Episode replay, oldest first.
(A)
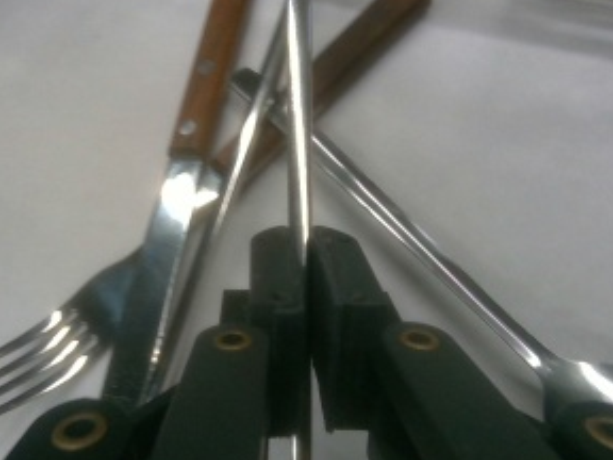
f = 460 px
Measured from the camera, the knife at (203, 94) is 16.1 cm away.
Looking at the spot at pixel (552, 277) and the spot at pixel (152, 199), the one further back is the spot at pixel (152, 199).
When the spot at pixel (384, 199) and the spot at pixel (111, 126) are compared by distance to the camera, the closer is the spot at pixel (384, 199).
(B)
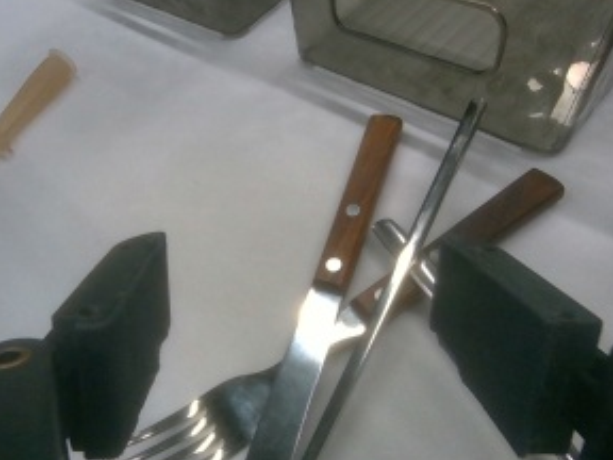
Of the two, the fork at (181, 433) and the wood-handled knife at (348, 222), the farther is the wood-handled knife.
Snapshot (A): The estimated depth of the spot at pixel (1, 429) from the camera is 13.4 cm.
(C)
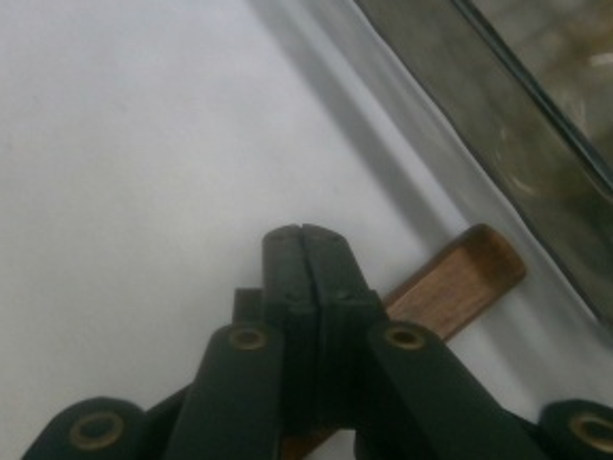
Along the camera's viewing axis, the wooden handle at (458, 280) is 10.7 cm out.
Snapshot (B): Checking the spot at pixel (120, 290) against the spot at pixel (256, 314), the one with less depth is the spot at pixel (120, 290).
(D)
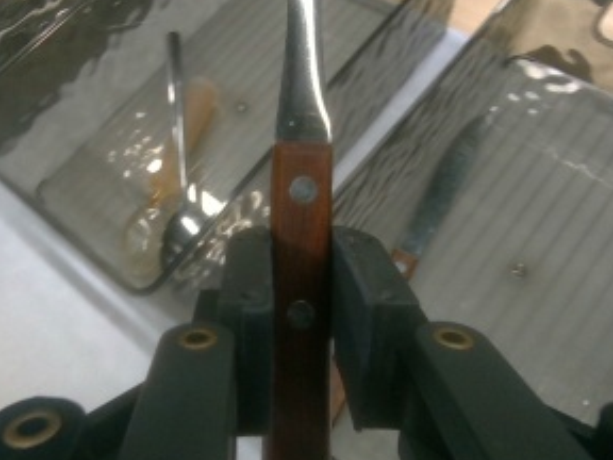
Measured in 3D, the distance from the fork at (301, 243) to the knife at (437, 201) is 19.2 cm.
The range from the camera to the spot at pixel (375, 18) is 32.4 cm.
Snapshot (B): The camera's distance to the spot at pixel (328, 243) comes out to 18.8 cm.
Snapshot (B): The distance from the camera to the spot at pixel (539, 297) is 7.7 cm.
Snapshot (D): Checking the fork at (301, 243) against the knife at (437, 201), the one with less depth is the fork.
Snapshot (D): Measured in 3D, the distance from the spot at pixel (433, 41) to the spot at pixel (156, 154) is 18.8 cm.
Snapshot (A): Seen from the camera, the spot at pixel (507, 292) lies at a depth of 12.9 cm.
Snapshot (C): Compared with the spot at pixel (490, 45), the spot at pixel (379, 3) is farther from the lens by 2.4 cm.
